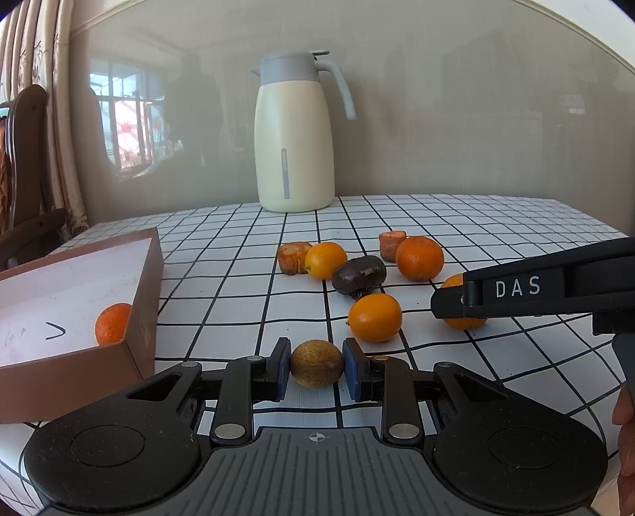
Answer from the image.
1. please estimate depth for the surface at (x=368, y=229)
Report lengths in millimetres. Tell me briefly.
Estimated at 379mm.
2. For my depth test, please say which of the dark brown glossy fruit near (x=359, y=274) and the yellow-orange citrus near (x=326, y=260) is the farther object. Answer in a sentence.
The yellow-orange citrus lies farther out.
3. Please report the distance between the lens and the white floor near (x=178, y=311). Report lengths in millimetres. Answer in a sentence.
It's roughly 225mm from the lens.
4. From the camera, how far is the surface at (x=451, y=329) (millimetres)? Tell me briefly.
Close to 187mm.
